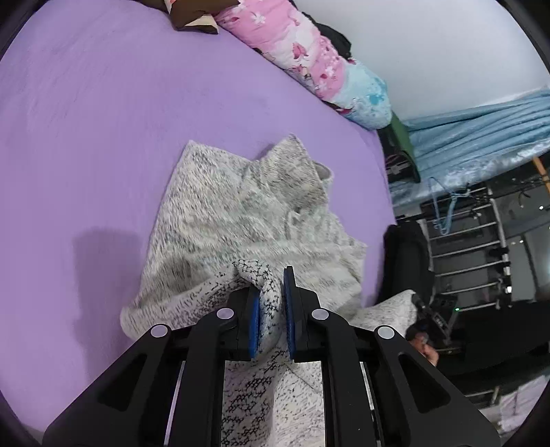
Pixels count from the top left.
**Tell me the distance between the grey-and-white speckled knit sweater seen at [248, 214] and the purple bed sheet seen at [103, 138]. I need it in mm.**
It comes to 273 mm.

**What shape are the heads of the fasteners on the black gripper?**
The fastener heads are round.

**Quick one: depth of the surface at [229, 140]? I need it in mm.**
Around 398 mm.

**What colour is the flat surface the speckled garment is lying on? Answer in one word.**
Purple

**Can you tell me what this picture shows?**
A black gripper is over a speckled grey knit garment on a purple sheet, with a floral fabric bundle behind it and a cluttered area off to the side.

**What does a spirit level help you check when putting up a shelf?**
It helps you check that the shelf is perfectly horizontal.

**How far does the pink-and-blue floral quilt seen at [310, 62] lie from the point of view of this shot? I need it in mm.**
That's 626 mm.

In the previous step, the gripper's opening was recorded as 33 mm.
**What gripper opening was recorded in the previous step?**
The recorded gripper opening was 33 mm.

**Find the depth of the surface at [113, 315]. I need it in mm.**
Close to 187 mm.

